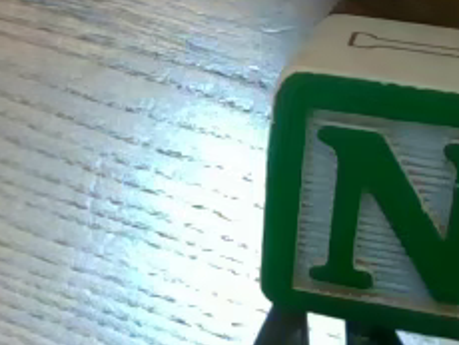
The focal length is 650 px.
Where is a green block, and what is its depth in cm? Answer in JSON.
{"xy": [418, 124], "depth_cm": 6.6}
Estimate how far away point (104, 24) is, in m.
0.103
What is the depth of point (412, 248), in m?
0.070
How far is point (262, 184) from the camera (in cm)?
10.6
